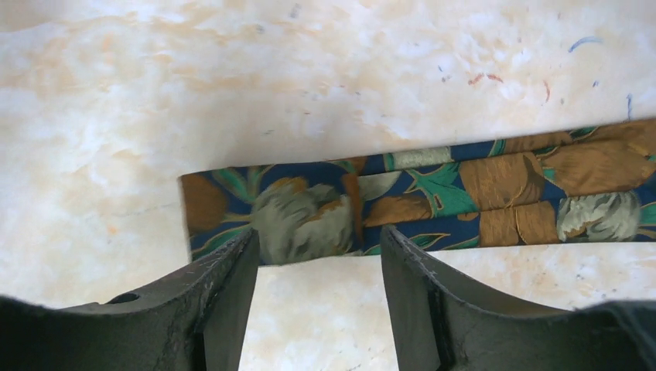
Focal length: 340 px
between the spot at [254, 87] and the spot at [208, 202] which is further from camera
the spot at [254, 87]
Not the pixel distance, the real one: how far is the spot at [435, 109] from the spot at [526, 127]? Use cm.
6.0 cm
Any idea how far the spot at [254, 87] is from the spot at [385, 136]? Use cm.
9.2 cm
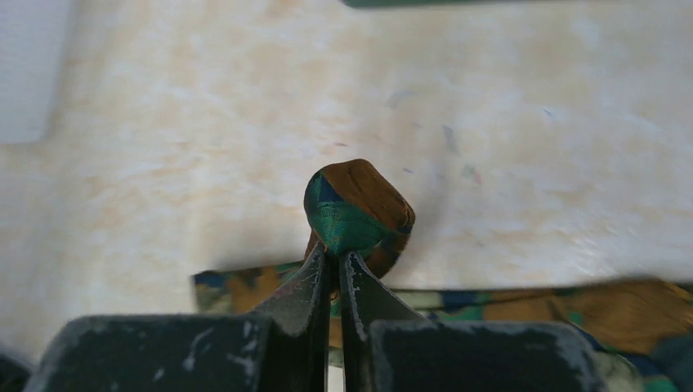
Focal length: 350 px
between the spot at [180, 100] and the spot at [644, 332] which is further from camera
the spot at [180, 100]
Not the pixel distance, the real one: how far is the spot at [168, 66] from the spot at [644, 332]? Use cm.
46.4 cm
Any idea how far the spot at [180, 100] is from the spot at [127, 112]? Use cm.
8.3 cm
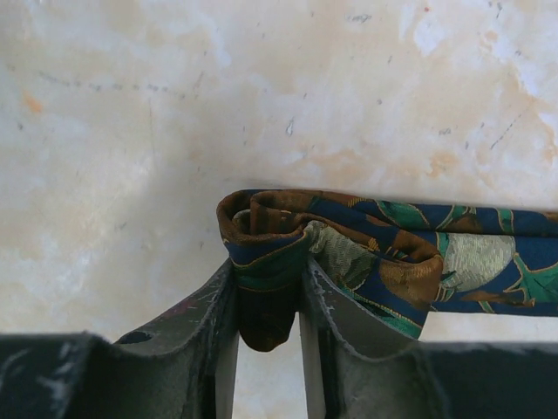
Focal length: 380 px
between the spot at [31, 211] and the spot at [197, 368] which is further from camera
the spot at [31, 211]
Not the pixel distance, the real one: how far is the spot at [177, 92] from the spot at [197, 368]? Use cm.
10.7 cm
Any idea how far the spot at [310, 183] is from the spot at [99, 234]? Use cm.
8.5 cm
